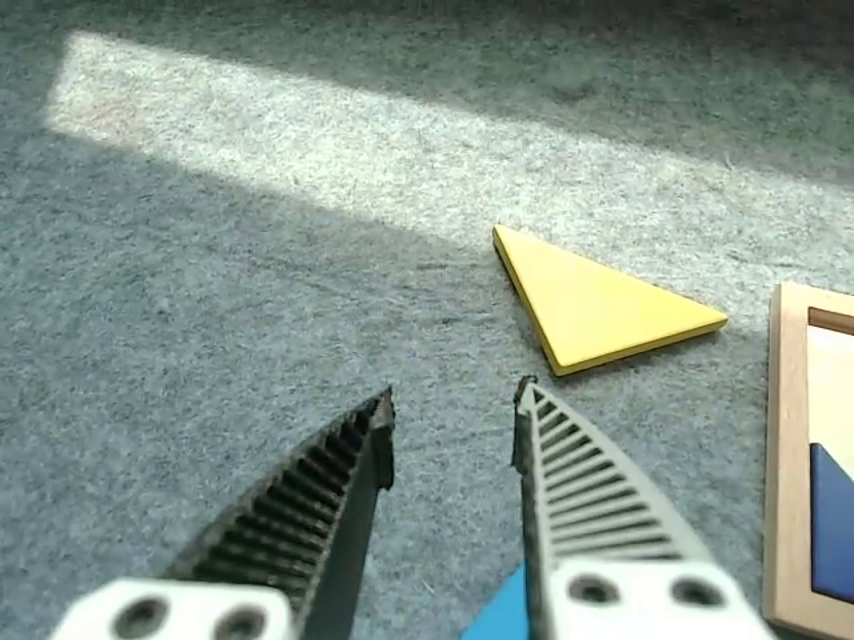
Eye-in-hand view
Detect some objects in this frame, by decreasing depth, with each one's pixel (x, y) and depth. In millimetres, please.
1. yellow triangle: [586, 314]; 222 mm
2. dark blue puzzle piece: [831, 488]; 189 mm
3. wooden puzzle tray: [809, 540]; 182 mm

